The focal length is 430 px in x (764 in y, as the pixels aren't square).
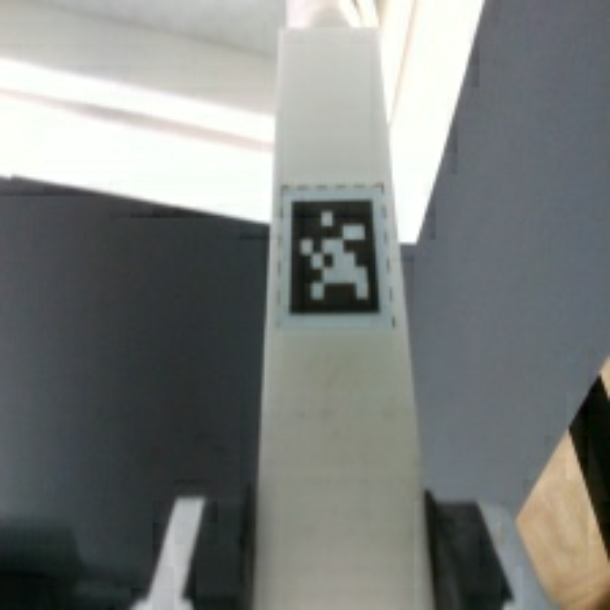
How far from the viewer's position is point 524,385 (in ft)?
0.963

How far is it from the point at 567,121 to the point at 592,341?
110mm

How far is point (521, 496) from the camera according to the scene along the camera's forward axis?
1.171 ft

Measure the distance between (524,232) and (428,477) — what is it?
14.3 centimetres

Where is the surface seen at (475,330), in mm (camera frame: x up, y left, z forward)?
(-11, -103, 268)

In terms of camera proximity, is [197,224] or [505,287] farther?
[505,287]

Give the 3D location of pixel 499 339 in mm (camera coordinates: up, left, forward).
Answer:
(-14, -120, 272)

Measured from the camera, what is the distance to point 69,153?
0.556ft

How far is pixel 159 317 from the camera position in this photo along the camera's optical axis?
9.98 inches

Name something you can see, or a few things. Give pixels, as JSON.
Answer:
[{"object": "leg", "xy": [341, 355]}]

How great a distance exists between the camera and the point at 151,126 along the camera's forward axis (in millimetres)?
167

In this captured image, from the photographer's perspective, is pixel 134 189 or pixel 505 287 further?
pixel 505 287

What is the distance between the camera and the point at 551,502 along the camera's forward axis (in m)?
2.111

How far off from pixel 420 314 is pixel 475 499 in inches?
5.76

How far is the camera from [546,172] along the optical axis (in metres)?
0.221

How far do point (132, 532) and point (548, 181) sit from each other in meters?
0.333

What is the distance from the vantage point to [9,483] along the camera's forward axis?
319 millimetres

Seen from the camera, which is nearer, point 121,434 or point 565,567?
point 121,434
